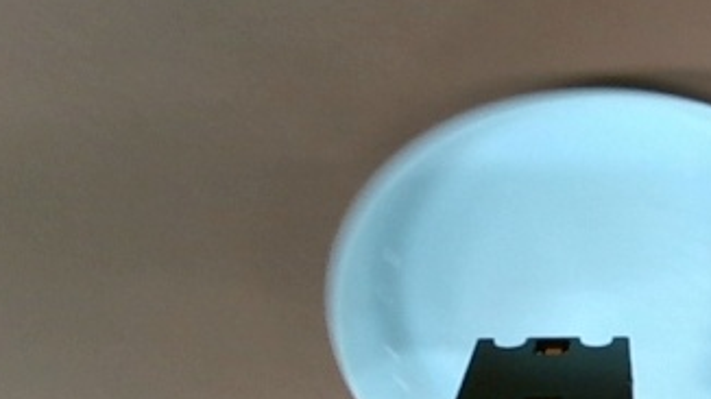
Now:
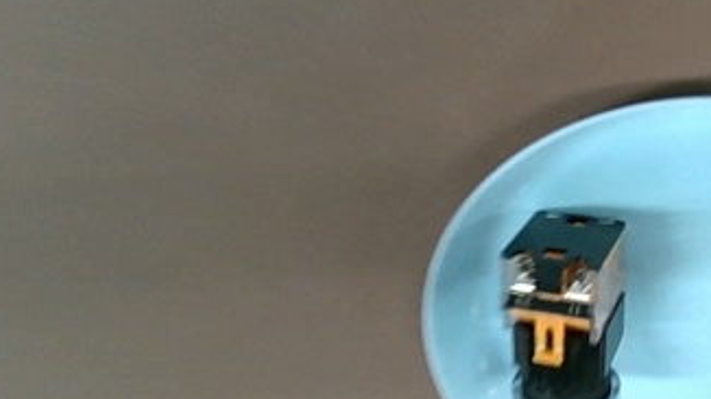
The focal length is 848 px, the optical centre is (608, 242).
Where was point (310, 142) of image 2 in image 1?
[216, 118]
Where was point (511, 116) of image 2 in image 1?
[426, 102]
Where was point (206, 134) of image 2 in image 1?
[106, 103]
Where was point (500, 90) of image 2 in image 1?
[415, 74]
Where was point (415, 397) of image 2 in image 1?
[323, 391]
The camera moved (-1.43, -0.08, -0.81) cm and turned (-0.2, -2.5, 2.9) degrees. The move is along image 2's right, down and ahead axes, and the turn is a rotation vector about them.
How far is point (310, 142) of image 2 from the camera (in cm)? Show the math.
Same point in image 1: (216, 118)
Lens distortion: small
Corrected for the turn = (216, 118) rotated by (0.2, 2.5, -2.9) degrees = (254, 136)
Parallax in x = 254 - 310 = -56 px
Pixels from centre = 254 - 608 = -354 px
Depth = (focal length × move right - pixels from centre × move ahead) / parallax = (848 × (-1.43) - (-354) × (-0.81)) / (-56) = (-1212.64 - 286.74) / (-56) = -1499.38 / (-56) = 26.8 cm
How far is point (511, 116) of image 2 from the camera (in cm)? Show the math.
Same point in image 1: (426, 102)
Lens distortion: small
Corrected for the turn = (426, 102) rotated by (0.2, 2.5, -2.9) degrees = (457, 109)
Parallax in x = 457 - 511 = -54 px
Pixels from centre = 457 - 608 = -151 px
Depth = (focal length × move right - pixels from centre × move ahead) / parallax = (848 × (-1.43) - (-151) × (-0.81)) / (-54) = (-1212.64 - 122.31) / (-54) = -1334.95 / (-54) = 24.7 cm
